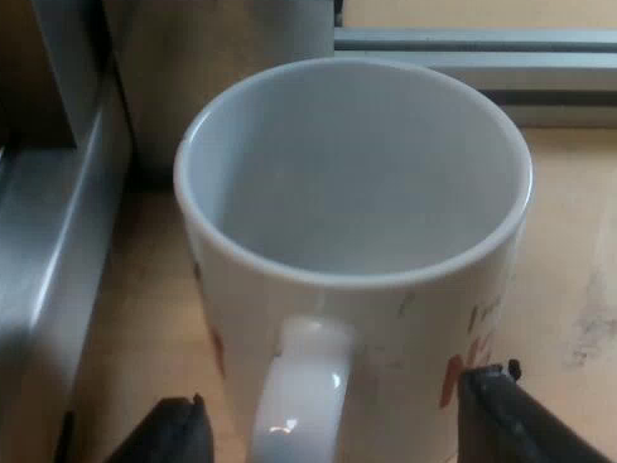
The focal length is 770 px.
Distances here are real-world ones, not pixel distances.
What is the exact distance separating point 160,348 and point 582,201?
0.17 m

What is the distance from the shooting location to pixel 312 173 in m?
0.22

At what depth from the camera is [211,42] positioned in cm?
26.7

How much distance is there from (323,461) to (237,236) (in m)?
0.09

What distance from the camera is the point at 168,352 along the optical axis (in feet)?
0.83

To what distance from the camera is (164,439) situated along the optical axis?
0.10 m

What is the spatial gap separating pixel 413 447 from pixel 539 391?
0.193 feet

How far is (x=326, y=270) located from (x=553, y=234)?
95 millimetres

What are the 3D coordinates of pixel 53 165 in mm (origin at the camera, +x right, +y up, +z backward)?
(-78, 20, -238)

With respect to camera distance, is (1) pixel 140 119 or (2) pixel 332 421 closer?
(2) pixel 332 421

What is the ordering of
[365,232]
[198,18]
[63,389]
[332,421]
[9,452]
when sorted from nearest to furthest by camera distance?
1. [332,421]
2. [9,452]
3. [63,389]
4. [365,232]
5. [198,18]

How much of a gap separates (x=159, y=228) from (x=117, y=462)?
0.659 ft

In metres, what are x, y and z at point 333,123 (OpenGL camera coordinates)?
(0.007, 0.029, -0.211)

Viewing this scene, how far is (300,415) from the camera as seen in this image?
0.471 ft

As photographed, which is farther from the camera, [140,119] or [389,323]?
[140,119]

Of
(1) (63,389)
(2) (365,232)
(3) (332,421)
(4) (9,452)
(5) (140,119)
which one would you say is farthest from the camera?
(5) (140,119)

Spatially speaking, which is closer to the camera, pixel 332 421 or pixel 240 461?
pixel 332 421

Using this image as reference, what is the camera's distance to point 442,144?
0.662 ft

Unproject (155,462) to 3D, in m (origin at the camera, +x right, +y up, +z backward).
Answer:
(-0.020, -0.030, -0.098)

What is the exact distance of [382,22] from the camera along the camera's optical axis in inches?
15.60

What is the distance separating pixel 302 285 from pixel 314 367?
1.6 cm

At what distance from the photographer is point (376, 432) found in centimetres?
19.1

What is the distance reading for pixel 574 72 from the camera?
1.026 ft
